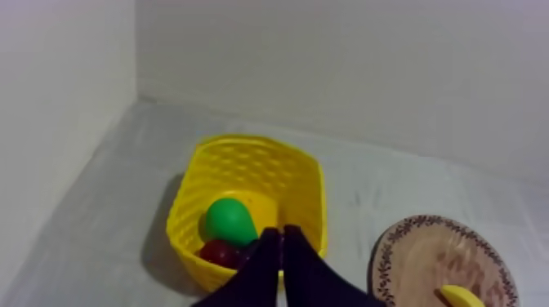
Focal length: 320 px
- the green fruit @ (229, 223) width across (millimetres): 61
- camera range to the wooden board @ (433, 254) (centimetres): 47
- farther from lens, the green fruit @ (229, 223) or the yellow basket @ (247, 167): yellow basket
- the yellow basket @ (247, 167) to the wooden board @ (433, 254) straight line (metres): 0.35
